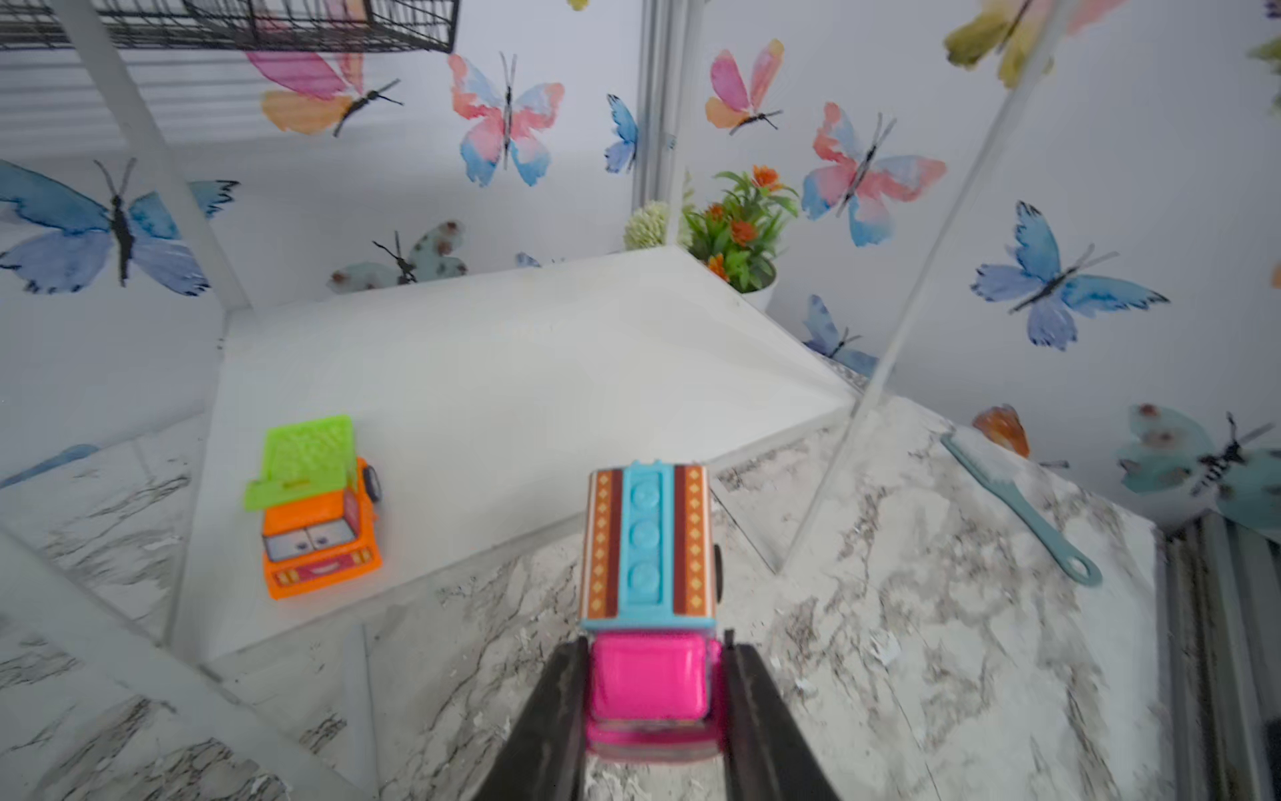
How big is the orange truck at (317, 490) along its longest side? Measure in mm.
Around 52 millimetres long.
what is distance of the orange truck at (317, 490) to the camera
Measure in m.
Maybe 0.134 metres.
